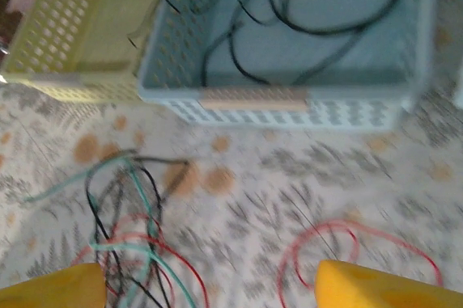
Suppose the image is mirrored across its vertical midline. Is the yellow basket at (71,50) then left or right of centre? right
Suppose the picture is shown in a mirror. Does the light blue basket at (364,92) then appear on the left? yes
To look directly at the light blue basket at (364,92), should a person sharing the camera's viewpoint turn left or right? right
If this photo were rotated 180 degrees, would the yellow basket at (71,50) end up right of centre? yes
